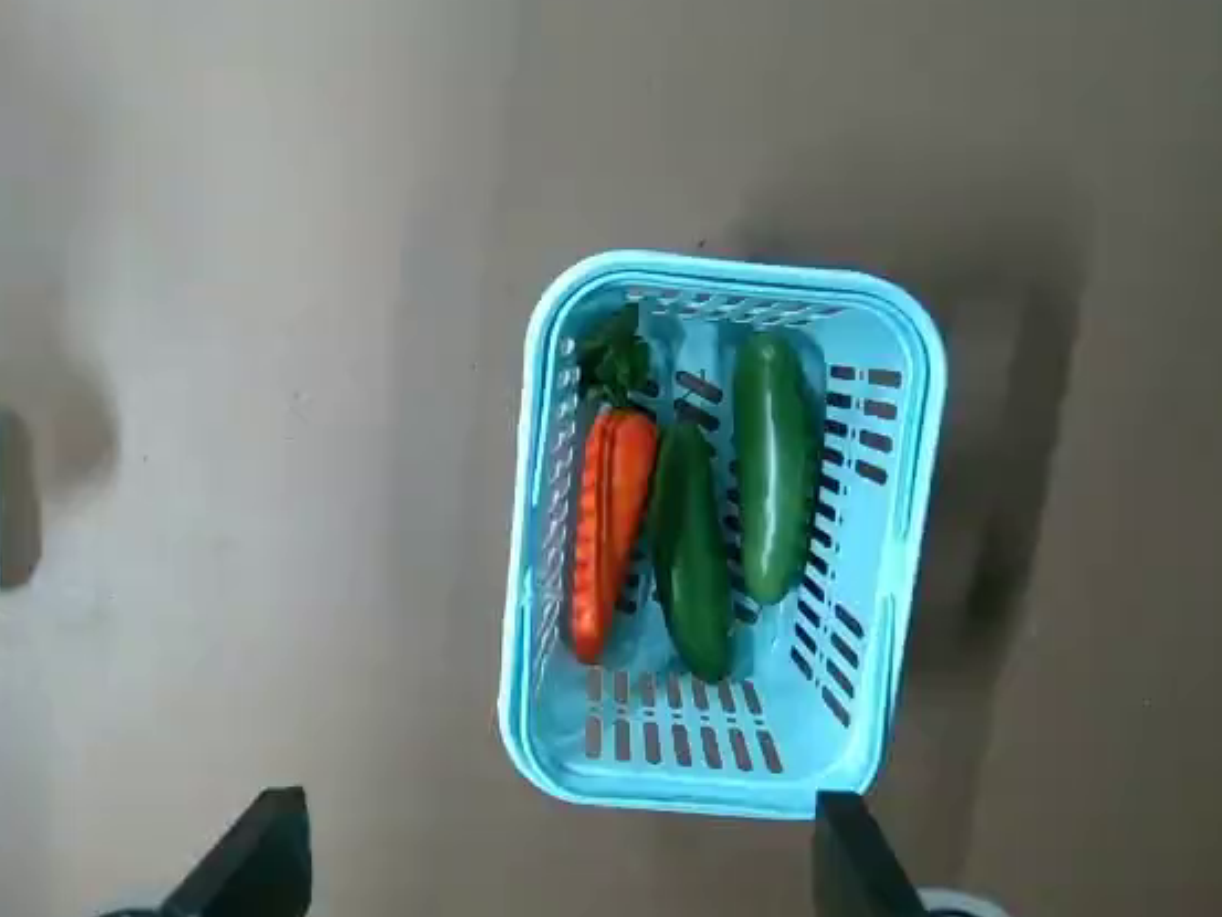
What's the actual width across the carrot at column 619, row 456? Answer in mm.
34 mm, roughly.
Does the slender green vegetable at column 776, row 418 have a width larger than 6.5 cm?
nope
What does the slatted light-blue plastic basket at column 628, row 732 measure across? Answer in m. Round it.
Around 0.20 m across.
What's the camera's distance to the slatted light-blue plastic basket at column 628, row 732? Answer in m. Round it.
I'd estimate 0.49 m.
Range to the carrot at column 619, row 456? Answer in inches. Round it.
The carrot at column 619, row 456 sits about 20 in away.
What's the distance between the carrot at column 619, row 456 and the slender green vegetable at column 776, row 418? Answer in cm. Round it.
They're about 10 cm apart.
